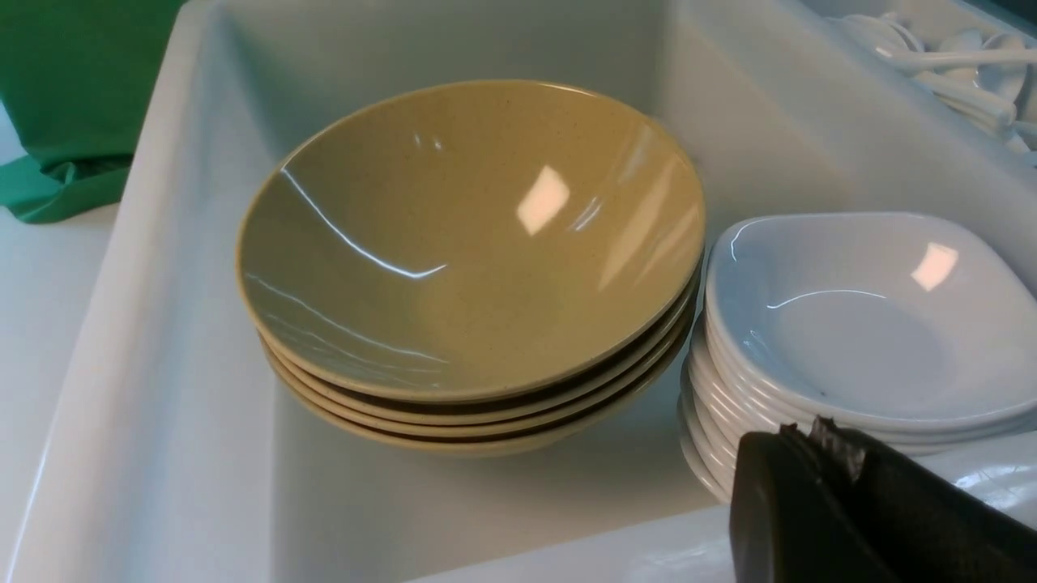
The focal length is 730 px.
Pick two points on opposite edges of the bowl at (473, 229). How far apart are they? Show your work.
Physical size ≈ 21.6 cm
Edge pixels: (240, 286), (701, 197)
Size in pixels = √((701 - 240)² + (286 - 197)²) = 470 px
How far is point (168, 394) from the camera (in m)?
0.281
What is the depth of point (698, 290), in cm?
34.2
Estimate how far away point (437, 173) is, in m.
0.427
